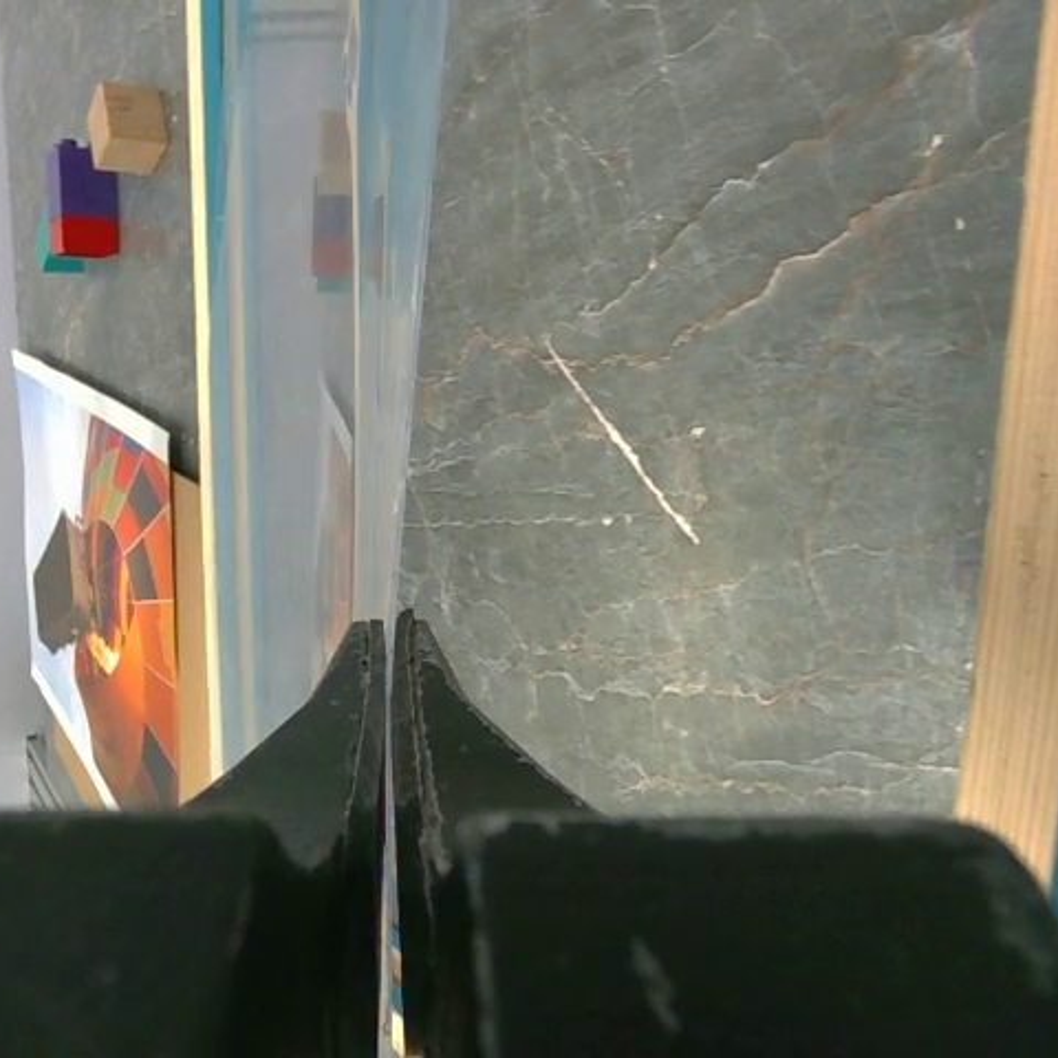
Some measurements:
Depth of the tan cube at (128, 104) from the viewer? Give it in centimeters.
Estimated at 45.6 cm.
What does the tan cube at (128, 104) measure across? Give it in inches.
Looks like 1.5 in.
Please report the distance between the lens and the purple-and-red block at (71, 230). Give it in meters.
Roughly 0.536 m from the viewpoint.
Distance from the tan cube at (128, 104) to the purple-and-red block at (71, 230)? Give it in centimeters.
I get 10.3 cm.
